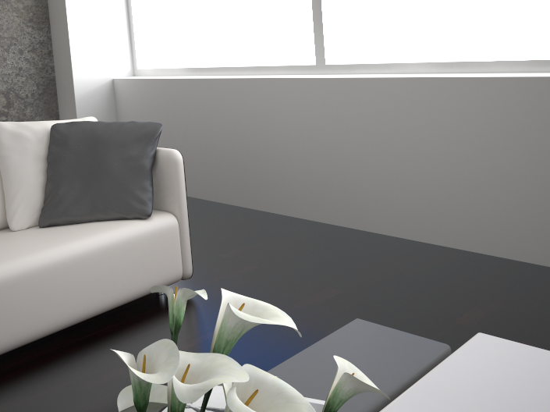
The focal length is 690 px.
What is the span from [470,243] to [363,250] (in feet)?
1.76

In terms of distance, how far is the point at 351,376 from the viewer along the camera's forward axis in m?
1.00

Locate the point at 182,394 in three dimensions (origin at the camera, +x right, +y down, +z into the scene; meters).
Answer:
(-0.11, 0.22, 0.85)

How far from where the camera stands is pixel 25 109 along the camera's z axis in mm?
5270

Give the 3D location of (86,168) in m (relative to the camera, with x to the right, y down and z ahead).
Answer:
(-0.85, -0.17, 3.11)

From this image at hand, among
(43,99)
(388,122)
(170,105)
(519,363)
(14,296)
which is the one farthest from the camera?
(43,99)

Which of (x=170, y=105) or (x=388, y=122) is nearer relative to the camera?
(x=388, y=122)

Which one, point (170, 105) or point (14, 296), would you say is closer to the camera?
point (14, 296)

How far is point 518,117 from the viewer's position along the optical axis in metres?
3.16

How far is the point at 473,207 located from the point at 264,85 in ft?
4.99

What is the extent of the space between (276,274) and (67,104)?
2795 mm

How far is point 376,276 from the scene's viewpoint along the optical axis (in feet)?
10.8

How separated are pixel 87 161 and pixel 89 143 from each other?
88 millimetres

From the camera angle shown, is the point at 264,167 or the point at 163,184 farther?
the point at 264,167

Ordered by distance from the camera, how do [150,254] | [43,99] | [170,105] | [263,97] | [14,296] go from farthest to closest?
1. [43,99]
2. [170,105]
3. [263,97]
4. [150,254]
5. [14,296]

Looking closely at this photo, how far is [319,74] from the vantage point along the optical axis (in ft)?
13.8

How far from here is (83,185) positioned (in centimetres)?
309

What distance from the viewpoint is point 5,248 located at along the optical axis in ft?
9.10

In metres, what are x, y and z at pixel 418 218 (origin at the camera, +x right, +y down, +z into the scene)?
(0.75, 0.06, 3.69)

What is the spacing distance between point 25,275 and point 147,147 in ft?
2.66

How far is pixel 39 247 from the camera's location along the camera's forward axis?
8.99 ft

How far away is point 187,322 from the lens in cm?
292

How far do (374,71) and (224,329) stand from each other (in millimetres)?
3112
